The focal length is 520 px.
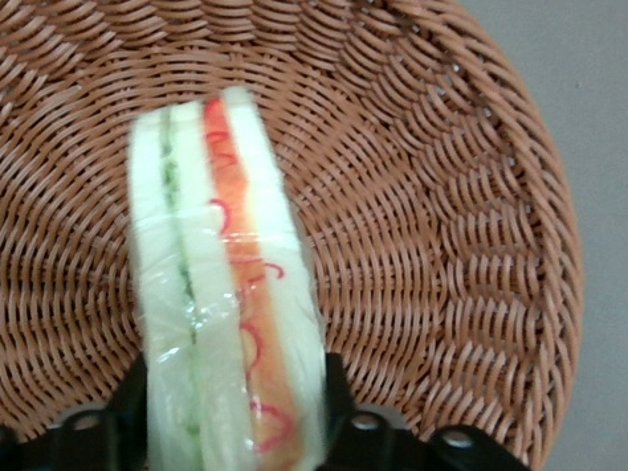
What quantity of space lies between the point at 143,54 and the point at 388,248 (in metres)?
0.136

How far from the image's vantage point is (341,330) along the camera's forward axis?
0.236m

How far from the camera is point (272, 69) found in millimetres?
220

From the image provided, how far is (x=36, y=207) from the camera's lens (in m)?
0.213

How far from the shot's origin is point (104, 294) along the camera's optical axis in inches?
8.74

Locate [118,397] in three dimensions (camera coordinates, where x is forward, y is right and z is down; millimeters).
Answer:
(128, -49, 41)

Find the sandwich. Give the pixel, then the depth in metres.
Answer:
(229, 324), 0.139 metres

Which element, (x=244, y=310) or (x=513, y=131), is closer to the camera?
(x=244, y=310)

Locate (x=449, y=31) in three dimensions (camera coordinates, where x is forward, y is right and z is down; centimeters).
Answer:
(18.5, 4.9, -7.4)

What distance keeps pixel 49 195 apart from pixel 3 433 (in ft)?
0.426

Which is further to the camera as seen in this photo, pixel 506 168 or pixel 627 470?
pixel 627 470

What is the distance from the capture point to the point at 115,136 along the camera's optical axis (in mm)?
216

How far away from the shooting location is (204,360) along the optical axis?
0.136m

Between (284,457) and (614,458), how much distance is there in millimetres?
227

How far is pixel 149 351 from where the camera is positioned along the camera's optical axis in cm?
13.7

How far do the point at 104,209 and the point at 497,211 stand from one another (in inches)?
6.53

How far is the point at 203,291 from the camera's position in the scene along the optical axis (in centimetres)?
14.2

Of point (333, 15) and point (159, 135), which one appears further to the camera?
point (333, 15)
